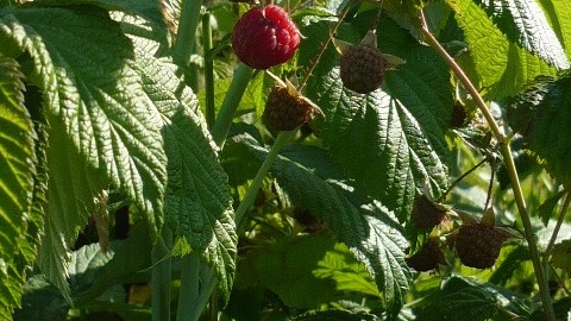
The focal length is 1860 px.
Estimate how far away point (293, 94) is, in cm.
50.3
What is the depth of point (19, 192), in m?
0.395
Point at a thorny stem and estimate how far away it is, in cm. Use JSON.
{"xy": [531, 243], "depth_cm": 54.3}
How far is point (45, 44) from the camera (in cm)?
41.4
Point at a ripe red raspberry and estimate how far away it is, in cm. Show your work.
Location: (265, 37)
Edges: (234, 51), (295, 24)
Size in pixels = √((295 − 234)² + (51 − 24)²) = 67 px
Physical size ≈ 1.7 cm
Depth = focal length × physical size ÷ size in pixels = 1860 × 1.7 ÷ 67 = 47.2 cm
